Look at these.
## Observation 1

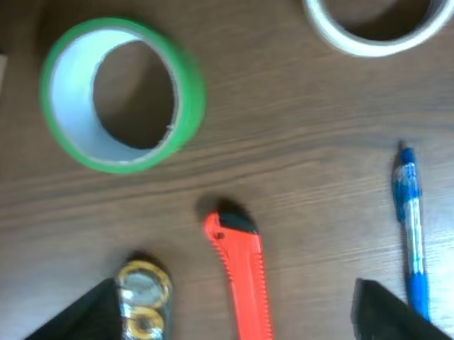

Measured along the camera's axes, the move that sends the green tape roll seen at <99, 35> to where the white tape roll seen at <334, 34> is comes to 5.5 inches to the right, 0.0 inches up and 0.1 inches forward.
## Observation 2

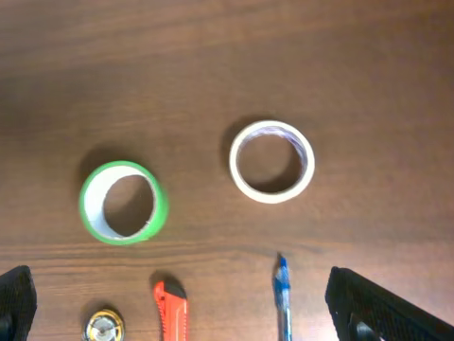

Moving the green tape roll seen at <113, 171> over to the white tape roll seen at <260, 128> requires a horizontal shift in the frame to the right.
